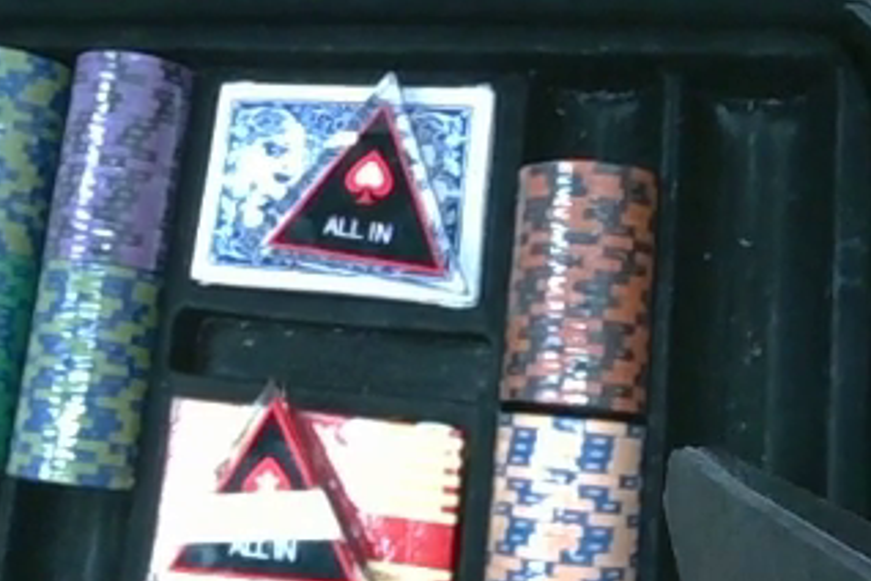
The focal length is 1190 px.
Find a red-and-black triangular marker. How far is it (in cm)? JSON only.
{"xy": [360, 223], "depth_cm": 35.7}
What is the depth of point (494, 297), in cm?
34.8
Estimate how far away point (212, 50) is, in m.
0.378
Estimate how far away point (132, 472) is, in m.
0.364
